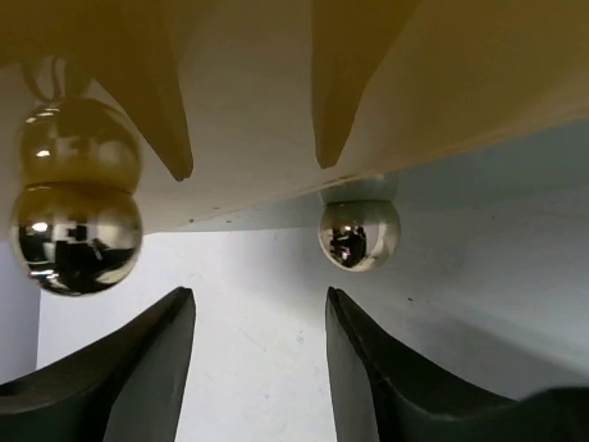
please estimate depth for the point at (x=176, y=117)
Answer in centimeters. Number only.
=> 7.3
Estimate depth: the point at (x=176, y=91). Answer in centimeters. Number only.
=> 6.6
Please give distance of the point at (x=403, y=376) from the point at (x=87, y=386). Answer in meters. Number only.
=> 0.051
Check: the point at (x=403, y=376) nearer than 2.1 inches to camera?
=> no
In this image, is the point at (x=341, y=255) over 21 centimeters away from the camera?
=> no
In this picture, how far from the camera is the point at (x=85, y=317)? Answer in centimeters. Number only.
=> 50.5
